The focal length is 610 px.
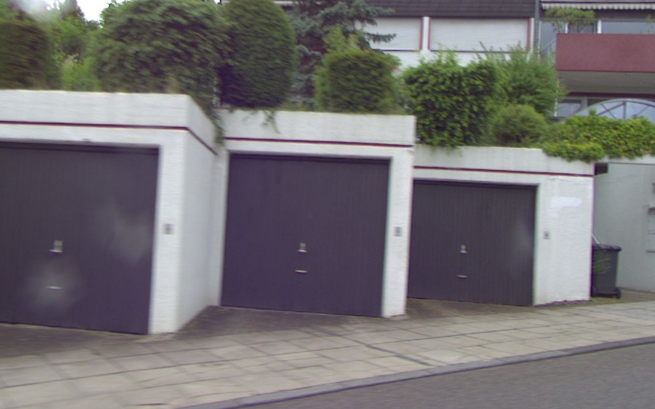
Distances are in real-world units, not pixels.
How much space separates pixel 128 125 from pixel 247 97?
2.87 m

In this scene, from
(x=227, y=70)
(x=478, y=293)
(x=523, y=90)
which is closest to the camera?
(x=227, y=70)

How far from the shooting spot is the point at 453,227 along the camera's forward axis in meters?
11.8

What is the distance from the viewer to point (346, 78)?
9331 millimetres

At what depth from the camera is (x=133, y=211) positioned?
6.94 metres

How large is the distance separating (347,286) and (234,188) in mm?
2205

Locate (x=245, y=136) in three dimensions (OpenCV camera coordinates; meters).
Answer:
(-1.25, -0.99, 9.08)

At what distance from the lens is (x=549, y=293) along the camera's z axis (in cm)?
1165

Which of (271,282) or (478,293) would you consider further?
(478,293)

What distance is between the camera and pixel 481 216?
1184 centimetres

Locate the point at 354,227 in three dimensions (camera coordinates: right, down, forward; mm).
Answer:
(367, 331, 9226)

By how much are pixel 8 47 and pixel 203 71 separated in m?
2.68

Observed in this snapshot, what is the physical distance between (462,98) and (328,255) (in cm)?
432

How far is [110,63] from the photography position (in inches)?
325

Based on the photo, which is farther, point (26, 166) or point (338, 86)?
point (338, 86)

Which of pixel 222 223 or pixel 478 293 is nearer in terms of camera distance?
pixel 222 223

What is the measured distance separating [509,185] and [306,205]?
14.9 feet

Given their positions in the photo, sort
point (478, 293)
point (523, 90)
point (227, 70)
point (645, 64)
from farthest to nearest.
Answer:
1. point (645, 64)
2. point (523, 90)
3. point (478, 293)
4. point (227, 70)

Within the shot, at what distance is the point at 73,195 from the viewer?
6.89 metres

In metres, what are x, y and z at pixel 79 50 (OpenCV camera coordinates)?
(-3.69, -2.22, 8.62)

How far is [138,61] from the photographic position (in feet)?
27.2

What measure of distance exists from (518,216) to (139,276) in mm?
7584

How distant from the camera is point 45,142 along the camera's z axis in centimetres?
696
